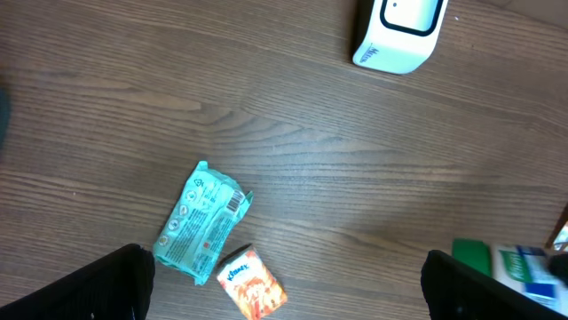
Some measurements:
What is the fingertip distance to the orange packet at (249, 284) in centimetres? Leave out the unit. 25.8
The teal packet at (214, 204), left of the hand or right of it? left
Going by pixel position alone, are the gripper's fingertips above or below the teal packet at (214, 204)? below
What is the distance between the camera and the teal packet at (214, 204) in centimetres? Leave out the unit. 33.4
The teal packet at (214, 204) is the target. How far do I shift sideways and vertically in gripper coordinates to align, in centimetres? 8.1 left; 11.9 down
